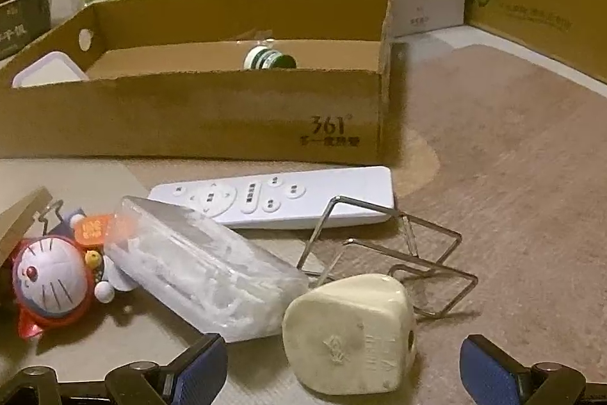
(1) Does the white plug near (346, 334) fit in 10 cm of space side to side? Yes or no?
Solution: Yes.
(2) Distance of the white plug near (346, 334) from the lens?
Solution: 18 cm.
